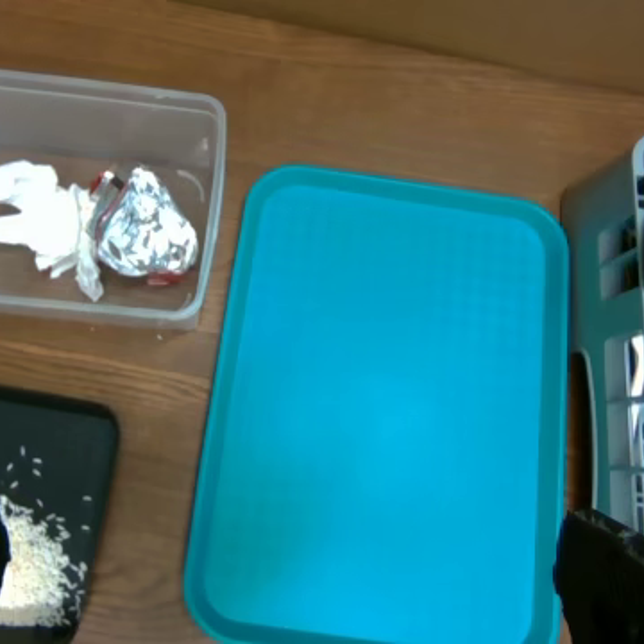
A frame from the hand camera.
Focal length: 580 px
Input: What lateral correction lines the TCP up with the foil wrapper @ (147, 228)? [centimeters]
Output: 11.5 cm left
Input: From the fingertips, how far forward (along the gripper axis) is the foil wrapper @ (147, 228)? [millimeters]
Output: 404 mm
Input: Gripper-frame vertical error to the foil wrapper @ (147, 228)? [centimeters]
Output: 7.0 cm down
